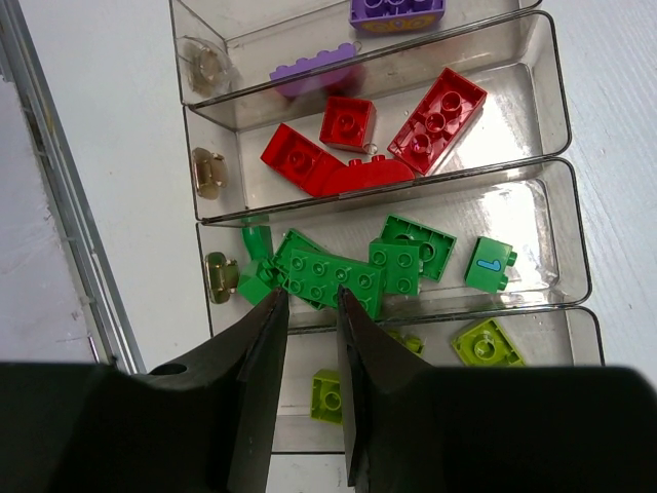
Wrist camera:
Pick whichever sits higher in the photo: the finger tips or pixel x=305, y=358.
the finger tips

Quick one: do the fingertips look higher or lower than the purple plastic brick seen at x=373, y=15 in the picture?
lower

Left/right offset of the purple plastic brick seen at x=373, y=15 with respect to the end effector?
right 36 millimetres

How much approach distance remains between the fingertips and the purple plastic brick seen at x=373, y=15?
approximately 223 millimetres

